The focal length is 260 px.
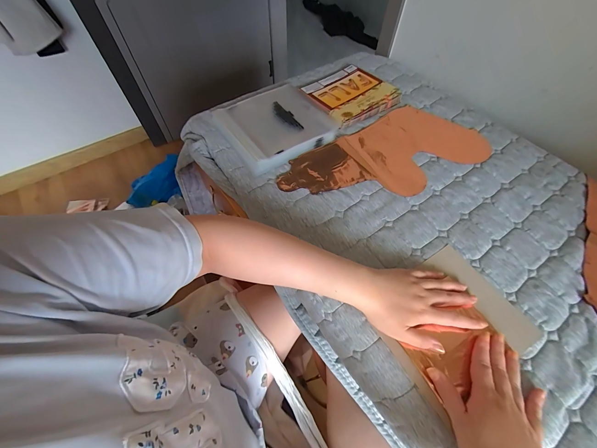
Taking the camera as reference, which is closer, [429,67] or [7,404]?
[7,404]

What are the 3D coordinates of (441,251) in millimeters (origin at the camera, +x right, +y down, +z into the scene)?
(236, 45, 431)

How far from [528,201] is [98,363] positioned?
67.1 centimetres

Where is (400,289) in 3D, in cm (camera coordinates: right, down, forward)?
(14.0, 8.9, 35.7)

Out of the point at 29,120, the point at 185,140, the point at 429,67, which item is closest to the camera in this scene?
the point at 185,140

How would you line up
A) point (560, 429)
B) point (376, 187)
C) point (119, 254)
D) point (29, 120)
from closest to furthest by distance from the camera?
point (119, 254) → point (560, 429) → point (376, 187) → point (29, 120)

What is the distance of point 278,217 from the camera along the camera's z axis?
1.522 feet

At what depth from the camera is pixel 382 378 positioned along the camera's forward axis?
345mm

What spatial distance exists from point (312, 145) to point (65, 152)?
1473 mm

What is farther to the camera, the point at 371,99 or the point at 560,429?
the point at 371,99

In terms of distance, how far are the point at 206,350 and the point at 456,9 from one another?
127.1 cm

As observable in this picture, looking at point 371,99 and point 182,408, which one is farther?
point 371,99

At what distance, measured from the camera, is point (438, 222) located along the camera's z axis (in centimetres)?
46.4

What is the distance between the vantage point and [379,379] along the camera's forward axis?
0.348m

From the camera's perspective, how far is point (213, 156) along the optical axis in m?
0.552

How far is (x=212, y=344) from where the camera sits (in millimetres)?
523

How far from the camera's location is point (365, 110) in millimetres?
622

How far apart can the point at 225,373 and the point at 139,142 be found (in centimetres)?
145.5

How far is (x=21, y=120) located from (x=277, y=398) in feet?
5.209

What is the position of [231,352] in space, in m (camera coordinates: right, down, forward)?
(-0.134, 0.259, 0.524)

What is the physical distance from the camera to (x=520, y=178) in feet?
1.696

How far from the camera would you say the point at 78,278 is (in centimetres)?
22.0

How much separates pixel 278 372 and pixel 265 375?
0.026 m
